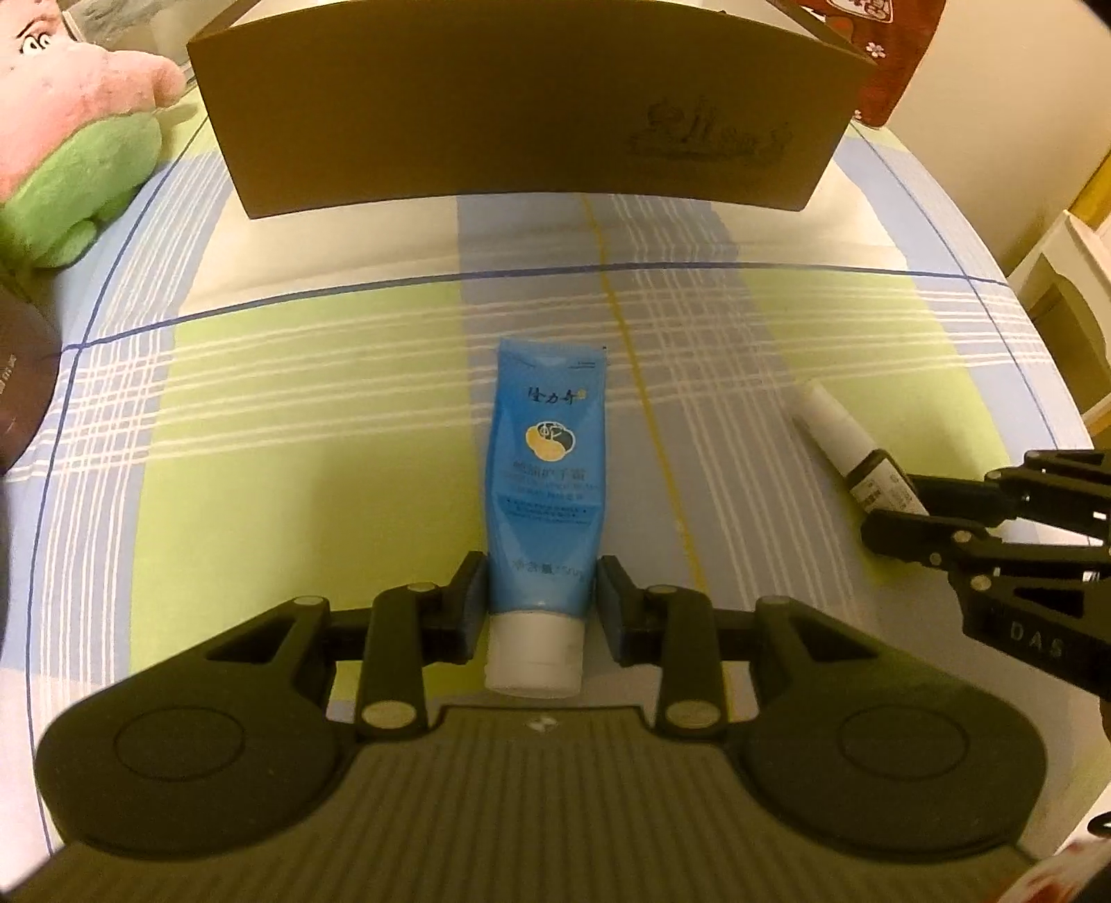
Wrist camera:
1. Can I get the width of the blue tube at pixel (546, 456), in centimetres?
3.5 centimetres
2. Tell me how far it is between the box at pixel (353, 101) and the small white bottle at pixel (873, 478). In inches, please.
10.9 inches
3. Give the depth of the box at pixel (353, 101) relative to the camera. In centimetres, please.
19.0 centimetres
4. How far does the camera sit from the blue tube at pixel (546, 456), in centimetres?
16.4 centimetres
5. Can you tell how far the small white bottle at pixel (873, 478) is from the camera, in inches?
6.8 inches
